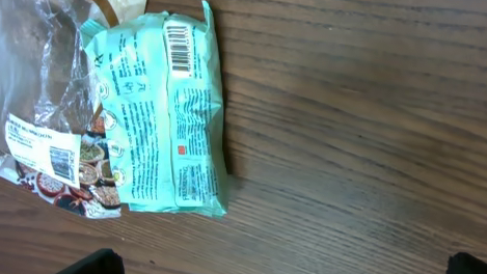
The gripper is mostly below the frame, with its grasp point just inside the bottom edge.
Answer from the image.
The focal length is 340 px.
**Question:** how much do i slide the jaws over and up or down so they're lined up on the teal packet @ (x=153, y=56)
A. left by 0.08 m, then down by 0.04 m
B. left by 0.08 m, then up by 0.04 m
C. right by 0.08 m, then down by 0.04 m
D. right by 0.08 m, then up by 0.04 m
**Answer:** B

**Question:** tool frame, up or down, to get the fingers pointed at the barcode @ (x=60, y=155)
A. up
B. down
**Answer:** B

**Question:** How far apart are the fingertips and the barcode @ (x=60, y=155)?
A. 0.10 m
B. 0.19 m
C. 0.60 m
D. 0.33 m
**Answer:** B

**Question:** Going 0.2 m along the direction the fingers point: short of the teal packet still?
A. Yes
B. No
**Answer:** B

